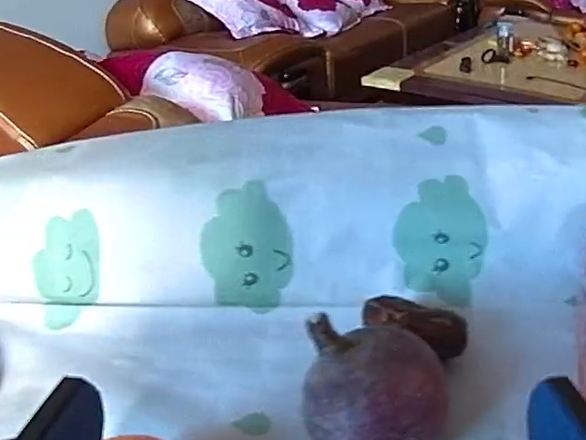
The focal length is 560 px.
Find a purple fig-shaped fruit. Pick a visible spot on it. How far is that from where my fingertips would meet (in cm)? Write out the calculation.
Where the fingertips would meet: at (311, 375), depth ≈ 13.1 cm
Purple fig-shaped fruit: at (376, 394), depth ≈ 15.7 cm
Ahead = object depth − fingertip depth = 15.7 − 13.1 = 2.6 cm
Right of the fingertips ≈ 1.9 cm
Down from the fingertips ≈ 1.3 cm
Straight-line distance = √(ahead² + right² + down²) = √(2.6² + 1.9² + 1.3²) = 3.5 cm
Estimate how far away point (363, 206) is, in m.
0.258
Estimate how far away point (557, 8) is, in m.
2.981
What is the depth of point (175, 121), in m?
1.071
